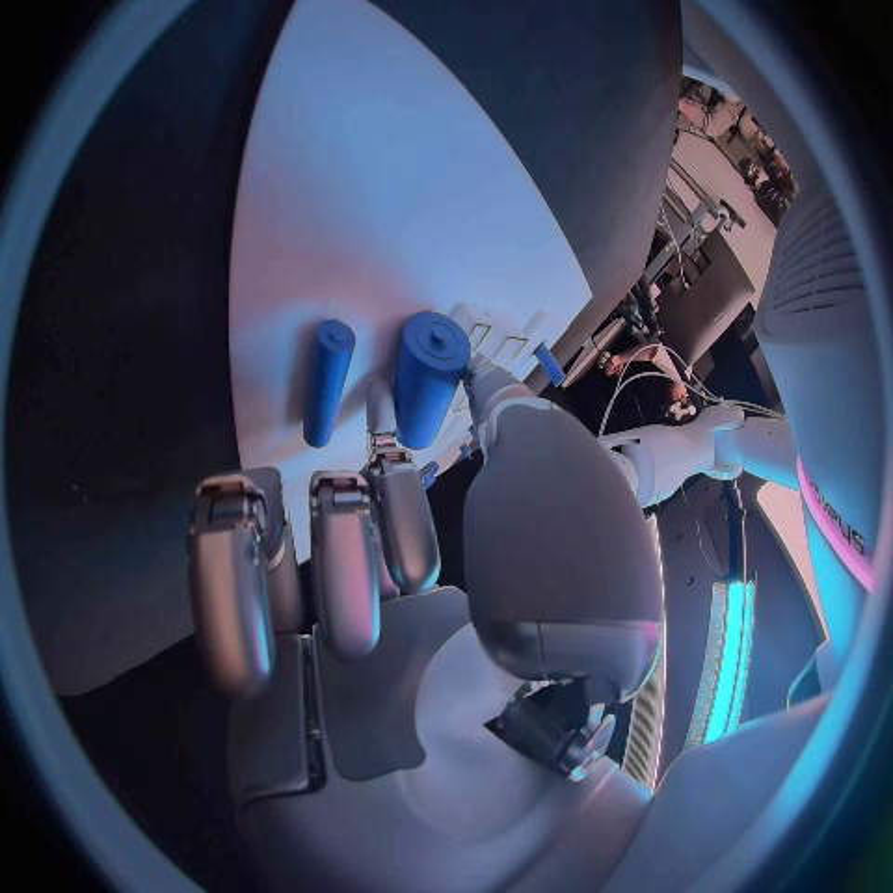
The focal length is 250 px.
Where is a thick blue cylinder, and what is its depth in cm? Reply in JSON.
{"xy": [333, 345], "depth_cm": 7.8}
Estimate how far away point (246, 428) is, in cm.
8.8
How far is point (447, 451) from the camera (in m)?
0.384
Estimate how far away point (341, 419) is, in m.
0.135
